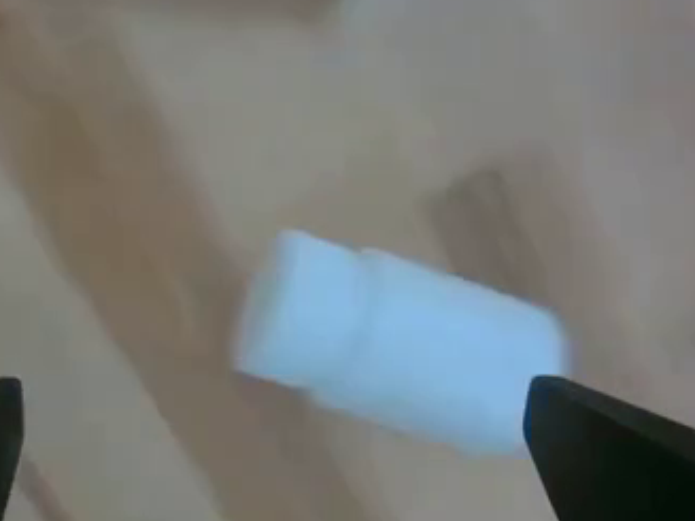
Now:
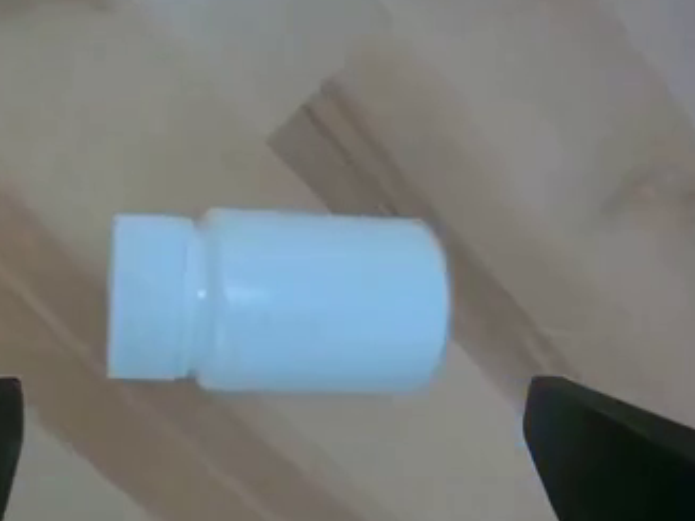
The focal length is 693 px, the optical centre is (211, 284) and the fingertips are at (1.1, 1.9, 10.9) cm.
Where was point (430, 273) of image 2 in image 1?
[545, 360]
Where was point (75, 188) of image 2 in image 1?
[248, 194]
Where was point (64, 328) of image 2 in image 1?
[198, 315]
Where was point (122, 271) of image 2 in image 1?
[290, 282]
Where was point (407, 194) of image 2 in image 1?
[528, 281]
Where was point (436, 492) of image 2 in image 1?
out of view
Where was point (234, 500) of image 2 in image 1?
[295, 511]
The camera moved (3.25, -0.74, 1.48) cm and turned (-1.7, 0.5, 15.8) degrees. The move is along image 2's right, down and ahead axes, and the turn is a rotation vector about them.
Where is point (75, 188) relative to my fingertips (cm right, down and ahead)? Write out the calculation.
In image 1: (248, 194)
Lens distortion: small
With the camera's turn undone = (248, 194) rotated by (1.7, -0.5, -15.8) degrees = (213, 167)
Disparity in x = 213 - 75 = 138 px
Pixels from centre = 213 - 211 = 2 px
Depth = (focal length × move right - pixels from centre × move ahead) / disparity = (693 × 3.25 - 2 × 1.48) / 138 = (2252.25 - 2.96) / 138 = 2249.29 / 138 = 16.3 cm
Right of the camera = (x - centre x) × depth / focal length = (75 - 211) × 16.3 / 693 = -3.2 cm
Down from the camera = (y - centre y) × depth / focal length = (188 - 284) × 16.3 / 693 = -2.3 cm
Offset = (right, down, depth) - fingertips = (-3.2, -2.3, 16.3) - (1.1, 1.9, 10.9) = (-4.3, -4.2, 5.4) cm
Between the fingers? no
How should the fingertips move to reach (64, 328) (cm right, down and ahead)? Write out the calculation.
In image 1: (198, 315)
Lens distortion: small
With the camera's turn undone = (198, 315) rotated by (1.7, -0.5, -15.8) degrees = (198, 298)
Disparity in x = 198 - 64 = 134 px
Pixels from centre = 198 - 211 = -13 px
Depth = (focal length × move right - pixels from centre × move ahead) / disparity = (693 × 3.25 - (-13) × 1.48) / 134 = (2252.25 - (-19.24)) / 134 = 2271.49 / 134 = 17.0 cm
Right of the camera = (x - centre x) × depth / focal length = (64 - 211) × 17.0 / 693 = -3.6 cm
Down from the camera = (y - centre y) × depth / focal length = (328 - 284) × 17.0 / 693 = 1.1 cm
Offset = (right, down, depth) - fingertips = (-3.6, 1.1, 17.0) - (1.1, 1.9, 10.9) = (-4.7, -0.8, 6.1) cm
Between the fingers? no
